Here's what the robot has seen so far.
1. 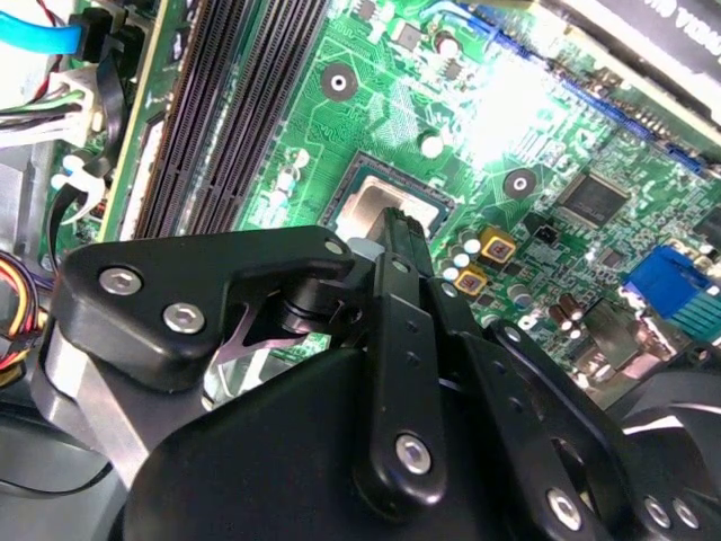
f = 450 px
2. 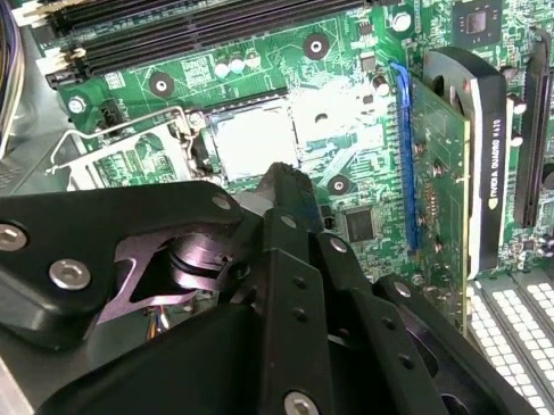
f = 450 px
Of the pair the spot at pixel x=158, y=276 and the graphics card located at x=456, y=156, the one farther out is the graphics card located at x=456, y=156.
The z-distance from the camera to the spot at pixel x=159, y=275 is 109 millimeters.
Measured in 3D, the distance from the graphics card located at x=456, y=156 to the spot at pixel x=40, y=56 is 193 millimeters.
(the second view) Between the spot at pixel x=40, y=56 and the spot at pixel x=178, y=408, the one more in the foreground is the spot at pixel x=178, y=408.
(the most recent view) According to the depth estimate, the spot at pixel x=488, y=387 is 97 millimeters from the camera.
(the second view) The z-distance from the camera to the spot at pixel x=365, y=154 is 241 millimeters.
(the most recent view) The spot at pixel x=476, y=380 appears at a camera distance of 99 millimeters.
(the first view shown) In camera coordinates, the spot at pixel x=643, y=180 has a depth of 164 millimeters.
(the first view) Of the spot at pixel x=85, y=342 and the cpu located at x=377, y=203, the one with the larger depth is the cpu located at x=377, y=203.
